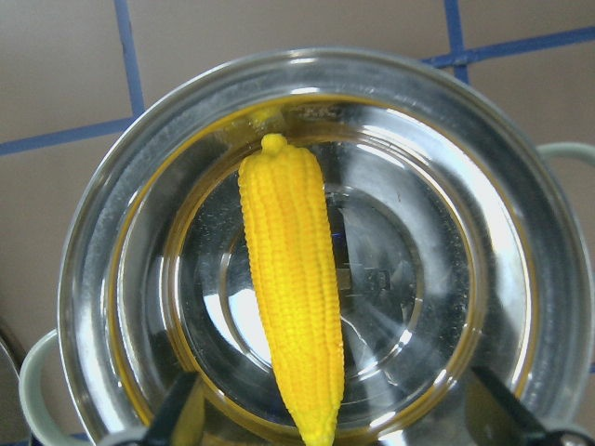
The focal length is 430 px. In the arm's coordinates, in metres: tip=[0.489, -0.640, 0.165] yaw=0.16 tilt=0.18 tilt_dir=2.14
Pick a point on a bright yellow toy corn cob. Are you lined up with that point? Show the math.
Bright yellow toy corn cob: at (282, 185)
Where the gripper would land: (332, 335)
Offset right in the picture: about -0.024 m
Offset up in the picture: about 0.081 m
Picture right, in the arm's axes = (cos(yaw), sin(yaw)) = (cos(0.16), sin(0.16)) = (0.987, 0.159)
Picture up, in the arm's axes = (-sin(yaw), cos(yaw)) = (-0.159, 0.987)
Move = offset right * picture right + offset up * picture up = -0.024 * (0.987, 0.159) + 0.081 * (-0.159, 0.987) = (-0.037, 0.076) m
New position = tip + move = (0.489, -0.640) + (-0.037, 0.076) = (0.452, -0.564) m
Distance to move = sqrt((-0.037)^2 + 0.076^2) = 0.085 m
Lined up (within 0.02 m)? 0.085 >= 0.02, so no
